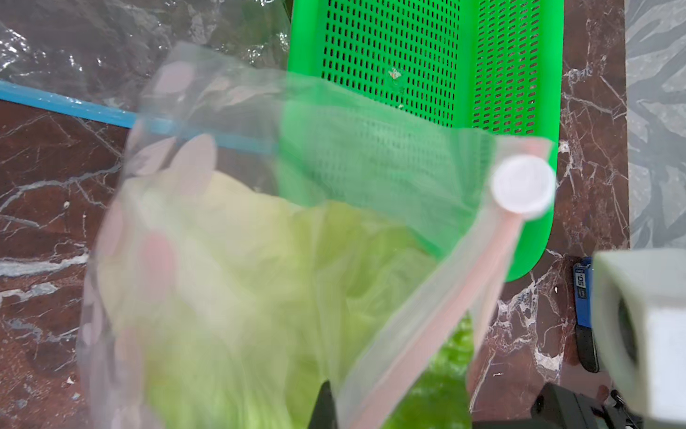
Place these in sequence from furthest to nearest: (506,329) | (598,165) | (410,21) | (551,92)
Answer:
(598,165), (506,329), (410,21), (551,92)

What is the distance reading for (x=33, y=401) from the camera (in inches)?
8.66

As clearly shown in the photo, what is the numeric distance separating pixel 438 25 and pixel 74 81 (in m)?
0.361

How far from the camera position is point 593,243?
49.5 cm

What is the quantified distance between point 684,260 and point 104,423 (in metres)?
0.318

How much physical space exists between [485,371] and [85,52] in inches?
19.73

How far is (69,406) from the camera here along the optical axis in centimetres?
22.8

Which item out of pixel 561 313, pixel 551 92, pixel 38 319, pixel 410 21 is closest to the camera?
pixel 38 319

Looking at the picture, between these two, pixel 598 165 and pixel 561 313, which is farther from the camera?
pixel 598 165

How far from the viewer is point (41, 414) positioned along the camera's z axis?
0.221m

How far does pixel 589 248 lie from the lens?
49.0 centimetres

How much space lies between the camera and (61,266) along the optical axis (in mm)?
230

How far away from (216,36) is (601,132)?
0.586m

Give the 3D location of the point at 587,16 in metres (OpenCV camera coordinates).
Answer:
(0.398, -0.300, 0.515)

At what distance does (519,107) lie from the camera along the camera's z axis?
13.10 inches

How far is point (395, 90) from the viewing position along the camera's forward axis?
347 mm

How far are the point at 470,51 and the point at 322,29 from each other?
193 mm

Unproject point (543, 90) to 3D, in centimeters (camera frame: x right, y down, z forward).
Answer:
(20.0, -11.5, 31.4)

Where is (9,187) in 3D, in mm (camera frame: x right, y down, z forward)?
(-233, -17, 220)

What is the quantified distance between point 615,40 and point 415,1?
42.9 cm

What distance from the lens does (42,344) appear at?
8.80 inches

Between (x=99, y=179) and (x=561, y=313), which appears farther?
(x=561, y=313)

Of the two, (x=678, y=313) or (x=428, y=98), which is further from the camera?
(x=428, y=98)
